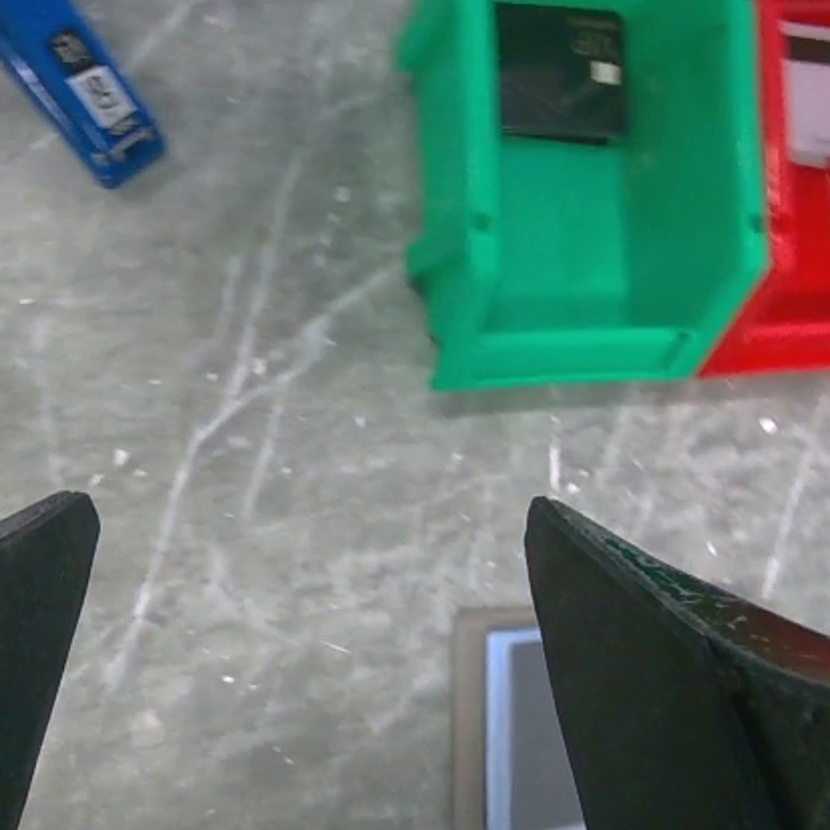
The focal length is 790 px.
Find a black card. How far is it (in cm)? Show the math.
Location: (563, 77)
Edge pixels: (560, 7), (560, 139)
Size in pixels = 139 − 7 = 132 px
True size ≈ 5.9 cm
Distance from the camera = focal length × true size / size in pixels = 790 × 5.9 / 132 = 35.3 cm
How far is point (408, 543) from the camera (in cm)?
34.6
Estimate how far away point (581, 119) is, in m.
0.35
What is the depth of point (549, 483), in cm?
36.1
